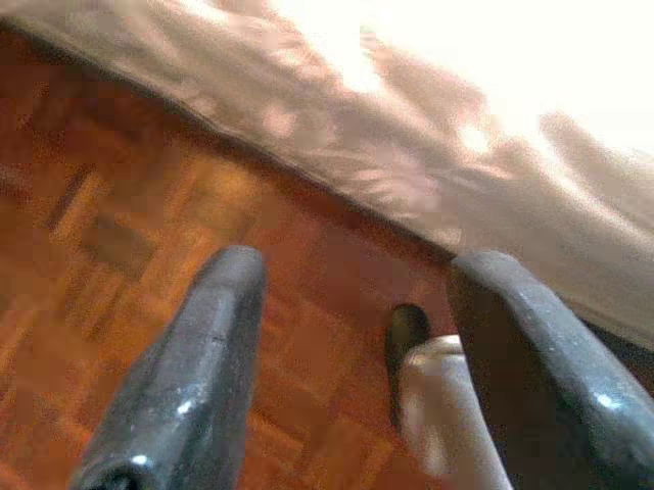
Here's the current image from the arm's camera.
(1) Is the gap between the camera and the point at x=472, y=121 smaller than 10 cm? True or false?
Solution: False
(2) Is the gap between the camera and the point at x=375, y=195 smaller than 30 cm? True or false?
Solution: False
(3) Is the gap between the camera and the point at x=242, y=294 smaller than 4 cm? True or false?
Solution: False
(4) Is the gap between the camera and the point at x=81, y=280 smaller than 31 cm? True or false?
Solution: False
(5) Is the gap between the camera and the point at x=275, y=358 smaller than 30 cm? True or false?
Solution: False
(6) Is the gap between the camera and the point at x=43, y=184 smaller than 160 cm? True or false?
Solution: True
